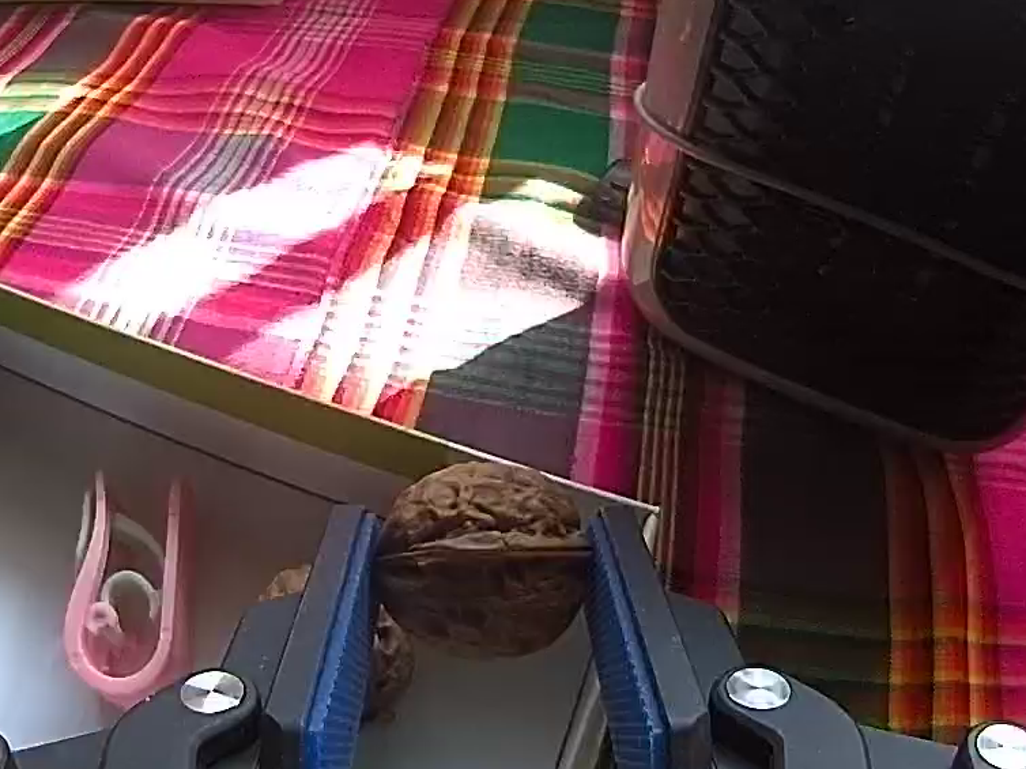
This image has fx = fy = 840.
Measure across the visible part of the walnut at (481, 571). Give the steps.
True span ≈ 2.7 cm
Endpoints: (474, 655), (492, 463)
Span in pixels = √((492 - 474)² + (655 - 463)²) = 193 px
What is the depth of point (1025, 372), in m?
0.15
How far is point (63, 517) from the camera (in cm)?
16.3
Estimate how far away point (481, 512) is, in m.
0.11
